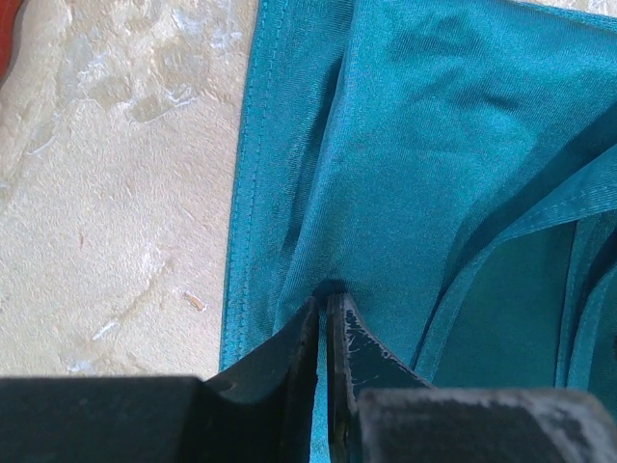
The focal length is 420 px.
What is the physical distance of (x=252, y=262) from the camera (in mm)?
147

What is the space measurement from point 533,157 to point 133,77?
0.134 metres

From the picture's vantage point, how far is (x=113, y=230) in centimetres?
15.3

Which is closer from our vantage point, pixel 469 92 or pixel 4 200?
pixel 469 92

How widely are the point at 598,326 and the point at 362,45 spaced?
0.414 feet

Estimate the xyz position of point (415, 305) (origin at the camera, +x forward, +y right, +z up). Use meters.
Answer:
(0.147, 0.039, -0.027)

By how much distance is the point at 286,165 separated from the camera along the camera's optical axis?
0.141 metres

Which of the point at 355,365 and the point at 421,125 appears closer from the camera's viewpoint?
the point at 355,365

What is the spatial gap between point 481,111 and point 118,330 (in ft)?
0.494

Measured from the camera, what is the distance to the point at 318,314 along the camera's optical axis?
0.461 ft

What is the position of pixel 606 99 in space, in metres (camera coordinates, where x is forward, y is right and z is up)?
(0.121, 0.094, 0.041)

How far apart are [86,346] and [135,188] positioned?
0.212 feet

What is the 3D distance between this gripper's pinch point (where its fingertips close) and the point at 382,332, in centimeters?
2.2

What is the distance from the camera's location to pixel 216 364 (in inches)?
6.36

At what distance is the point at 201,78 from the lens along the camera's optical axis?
139 millimetres

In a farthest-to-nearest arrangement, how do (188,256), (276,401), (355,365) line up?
(188,256), (355,365), (276,401)

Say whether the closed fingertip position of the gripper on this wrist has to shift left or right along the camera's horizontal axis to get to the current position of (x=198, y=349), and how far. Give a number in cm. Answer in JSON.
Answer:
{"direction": "left", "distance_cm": 4.9}

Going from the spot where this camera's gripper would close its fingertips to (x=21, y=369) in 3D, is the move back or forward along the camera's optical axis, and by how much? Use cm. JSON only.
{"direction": "forward", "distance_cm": 2.0}

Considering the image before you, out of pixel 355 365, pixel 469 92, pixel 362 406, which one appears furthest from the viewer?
pixel 469 92

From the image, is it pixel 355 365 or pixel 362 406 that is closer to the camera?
pixel 362 406

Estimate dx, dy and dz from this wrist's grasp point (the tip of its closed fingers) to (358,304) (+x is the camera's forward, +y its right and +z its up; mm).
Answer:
(0, 10, 0)

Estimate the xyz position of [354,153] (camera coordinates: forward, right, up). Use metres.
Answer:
(0.133, 0.015, 0.025)

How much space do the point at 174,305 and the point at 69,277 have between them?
3.8 cm

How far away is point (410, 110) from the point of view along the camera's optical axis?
0.130m

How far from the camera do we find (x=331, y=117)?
133 millimetres

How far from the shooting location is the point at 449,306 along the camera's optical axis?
0.475ft

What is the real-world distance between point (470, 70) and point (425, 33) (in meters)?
0.018
